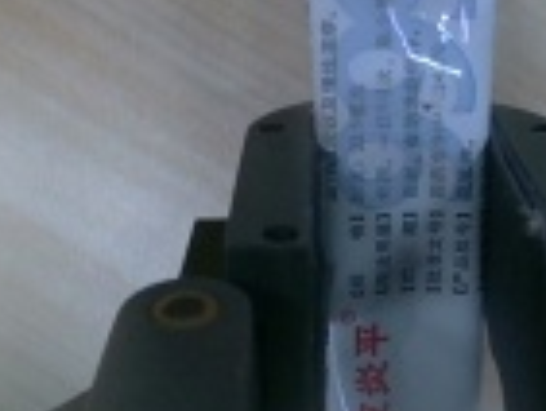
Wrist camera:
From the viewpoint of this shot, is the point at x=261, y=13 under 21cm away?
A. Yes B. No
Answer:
A
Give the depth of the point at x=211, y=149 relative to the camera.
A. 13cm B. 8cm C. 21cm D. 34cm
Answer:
A
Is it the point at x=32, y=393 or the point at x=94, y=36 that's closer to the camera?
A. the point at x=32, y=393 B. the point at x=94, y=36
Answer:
B
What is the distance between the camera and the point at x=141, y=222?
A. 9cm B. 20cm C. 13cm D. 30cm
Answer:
C
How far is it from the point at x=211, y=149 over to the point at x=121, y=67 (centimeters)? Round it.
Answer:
2cm
